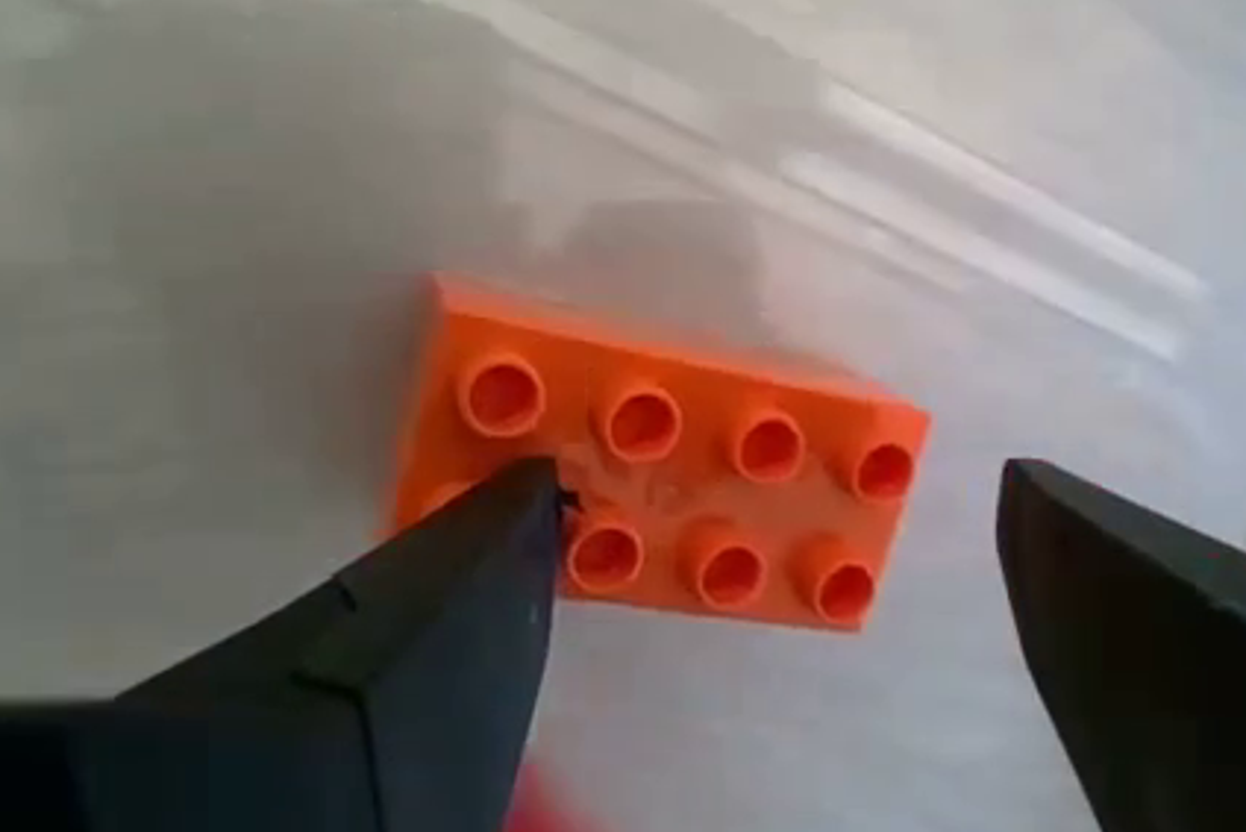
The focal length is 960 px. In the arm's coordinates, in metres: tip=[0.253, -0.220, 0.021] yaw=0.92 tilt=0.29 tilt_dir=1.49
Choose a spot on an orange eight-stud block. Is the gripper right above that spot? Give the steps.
Orange eight-stud block: at (712, 460)
Going straight down, the gripper lands at: (758, 504)
Gap right in the picture ~ -0.006 m
Gap up in the picture ~ 0.006 m
Picture right, in the arm's axes = (cos(yaw), sin(yaw)) = (cos(0.92), sin(0.92)) = (0.606, 0.796)
Picture up, in the arm's axes = (-sin(yaw), cos(yaw)) = (-0.796, 0.606)
Move = gap right * picture right + gap up * picture up = -0.006 * (0.606, 0.796) + 0.006 * (-0.796, 0.606) = (-0.008, -0.001) m
New position = tip + move = (0.253, -0.220) + (-0.008, -0.001) = (0.245, -0.221) m
Distance to move = sqrt((-0.008)**2 + (-0.001)**2) = 0.008 m
Lined up (within 0.02 m)? 0.008 < 0.02, so yes
